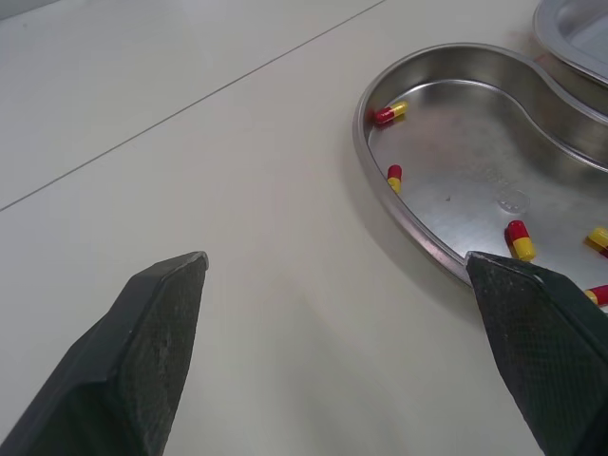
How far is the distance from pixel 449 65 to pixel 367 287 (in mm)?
146

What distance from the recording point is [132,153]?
264 mm

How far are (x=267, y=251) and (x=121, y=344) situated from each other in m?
0.143

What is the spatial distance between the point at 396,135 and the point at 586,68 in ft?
0.337

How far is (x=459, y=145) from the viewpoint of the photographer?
21.7 cm

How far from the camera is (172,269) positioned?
0.262ft

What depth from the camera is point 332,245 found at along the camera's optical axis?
0.649ft

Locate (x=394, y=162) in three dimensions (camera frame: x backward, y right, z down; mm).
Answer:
(-216, 51, -39)

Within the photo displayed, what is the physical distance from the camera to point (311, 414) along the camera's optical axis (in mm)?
155

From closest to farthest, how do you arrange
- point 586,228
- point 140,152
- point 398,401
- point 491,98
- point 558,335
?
point 558,335 < point 398,401 < point 586,228 < point 491,98 < point 140,152

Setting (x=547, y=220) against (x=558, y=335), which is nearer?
(x=558, y=335)

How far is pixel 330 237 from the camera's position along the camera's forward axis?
20.0 centimetres

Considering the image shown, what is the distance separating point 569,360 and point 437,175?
15.8 centimetres

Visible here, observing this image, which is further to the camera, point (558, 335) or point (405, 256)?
point (405, 256)

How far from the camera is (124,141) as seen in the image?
0.892 feet

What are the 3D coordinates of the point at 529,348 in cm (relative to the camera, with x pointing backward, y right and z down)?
(-7.4, 4.4, 2.3)

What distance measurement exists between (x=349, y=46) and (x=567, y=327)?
274 mm

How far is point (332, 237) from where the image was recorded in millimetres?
200

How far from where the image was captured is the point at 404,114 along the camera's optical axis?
23.1 centimetres

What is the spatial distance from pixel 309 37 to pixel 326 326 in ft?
0.780

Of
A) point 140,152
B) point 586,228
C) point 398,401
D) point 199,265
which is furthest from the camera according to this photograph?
point 140,152

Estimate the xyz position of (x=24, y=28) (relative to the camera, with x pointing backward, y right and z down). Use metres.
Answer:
(-0.386, -0.294, -0.210)

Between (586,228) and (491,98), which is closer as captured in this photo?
(586,228)
